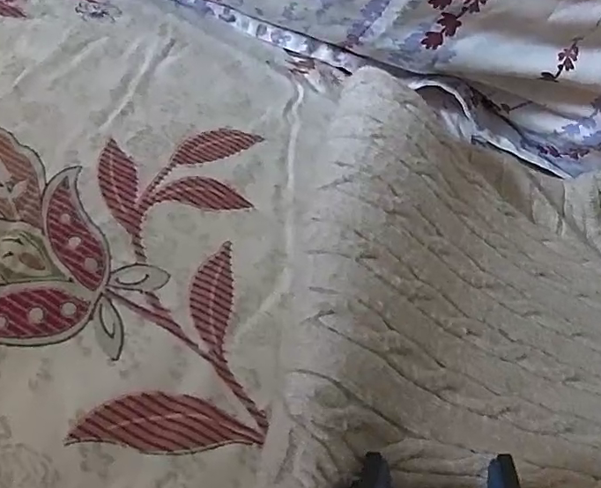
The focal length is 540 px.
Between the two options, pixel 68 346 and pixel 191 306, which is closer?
pixel 68 346

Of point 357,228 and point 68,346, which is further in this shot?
point 357,228

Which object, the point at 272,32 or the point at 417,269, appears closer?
the point at 417,269

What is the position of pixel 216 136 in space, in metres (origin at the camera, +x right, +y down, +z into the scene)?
(-0.031, -0.039, 0.192)

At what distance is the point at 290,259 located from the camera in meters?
0.168

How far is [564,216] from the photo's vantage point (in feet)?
0.788

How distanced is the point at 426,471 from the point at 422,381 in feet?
0.082

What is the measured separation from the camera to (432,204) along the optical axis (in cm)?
17.7

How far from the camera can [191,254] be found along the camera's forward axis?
15.6 cm

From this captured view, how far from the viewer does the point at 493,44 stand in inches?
8.41

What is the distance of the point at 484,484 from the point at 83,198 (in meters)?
0.140

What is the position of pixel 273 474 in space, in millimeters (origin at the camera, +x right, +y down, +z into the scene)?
(-7, 48, 107)

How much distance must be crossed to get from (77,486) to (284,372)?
0.063 m

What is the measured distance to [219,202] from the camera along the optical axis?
172 mm

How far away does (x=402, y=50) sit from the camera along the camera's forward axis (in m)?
0.226

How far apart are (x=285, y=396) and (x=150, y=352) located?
0.119 ft

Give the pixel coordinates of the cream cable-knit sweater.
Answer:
(530, 331)

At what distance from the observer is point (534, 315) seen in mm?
177
